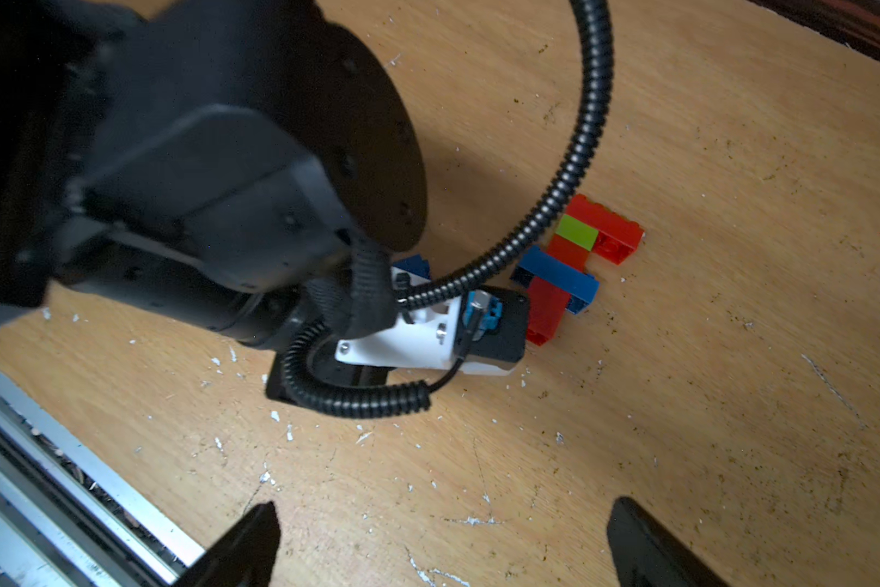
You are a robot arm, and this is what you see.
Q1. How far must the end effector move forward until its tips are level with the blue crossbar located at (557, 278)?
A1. 20.3 centimeters.

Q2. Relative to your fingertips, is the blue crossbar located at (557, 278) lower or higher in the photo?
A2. Higher.

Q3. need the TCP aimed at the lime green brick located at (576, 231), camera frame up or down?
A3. Up.

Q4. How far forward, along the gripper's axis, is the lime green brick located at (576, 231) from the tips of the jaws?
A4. 22.8 centimeters.

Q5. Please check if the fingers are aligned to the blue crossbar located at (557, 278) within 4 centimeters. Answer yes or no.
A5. No.

